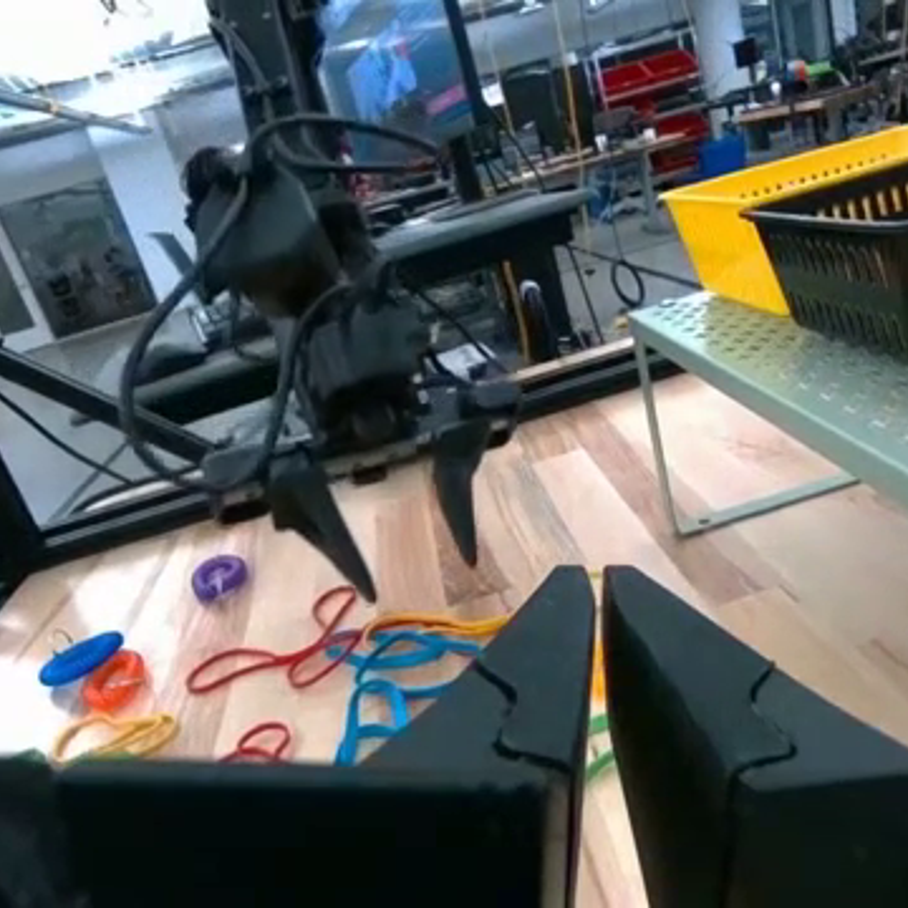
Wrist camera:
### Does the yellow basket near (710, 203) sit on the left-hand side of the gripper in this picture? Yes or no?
No

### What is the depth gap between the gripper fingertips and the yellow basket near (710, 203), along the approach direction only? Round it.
I'd say 0.30 m.

